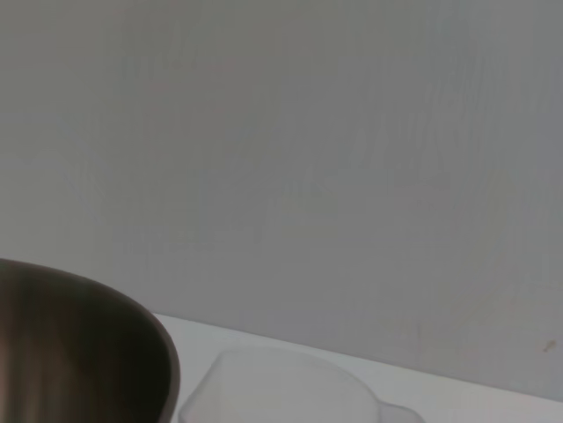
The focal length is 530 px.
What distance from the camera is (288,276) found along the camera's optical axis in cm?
41.6

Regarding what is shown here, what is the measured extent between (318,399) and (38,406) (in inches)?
7.25

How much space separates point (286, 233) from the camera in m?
0.407

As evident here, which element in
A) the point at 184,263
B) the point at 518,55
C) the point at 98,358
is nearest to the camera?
the point at 98,358

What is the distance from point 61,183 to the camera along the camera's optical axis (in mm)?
449

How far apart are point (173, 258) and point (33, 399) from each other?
0.666 feet

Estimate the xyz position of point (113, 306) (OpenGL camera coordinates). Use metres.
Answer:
(-0.071, -0.038, -0.218)

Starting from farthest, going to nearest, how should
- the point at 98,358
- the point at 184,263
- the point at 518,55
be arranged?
the point at 184,263 → the point at 518,55 → the point at 98,358

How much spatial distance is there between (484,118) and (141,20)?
250 mm

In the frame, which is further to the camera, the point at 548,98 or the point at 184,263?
the point at 184,263

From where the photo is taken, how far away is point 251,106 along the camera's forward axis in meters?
0.386

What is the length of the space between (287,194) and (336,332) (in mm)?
116

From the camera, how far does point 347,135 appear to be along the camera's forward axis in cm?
37.3

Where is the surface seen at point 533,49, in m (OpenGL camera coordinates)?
(0.150, 0.100, -0.329)

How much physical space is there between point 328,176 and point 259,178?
5.3cm

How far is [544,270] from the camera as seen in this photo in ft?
1.195

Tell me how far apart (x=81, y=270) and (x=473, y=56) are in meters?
0.356

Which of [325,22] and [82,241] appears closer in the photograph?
[325,22]

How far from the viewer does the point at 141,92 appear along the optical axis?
0.406 m

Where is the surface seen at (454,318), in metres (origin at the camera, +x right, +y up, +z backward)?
(0.121, -0.077, -0.390)

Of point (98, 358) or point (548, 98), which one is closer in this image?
point (98, 358)

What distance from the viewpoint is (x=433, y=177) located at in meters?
0.366

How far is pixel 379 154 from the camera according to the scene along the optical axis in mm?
371
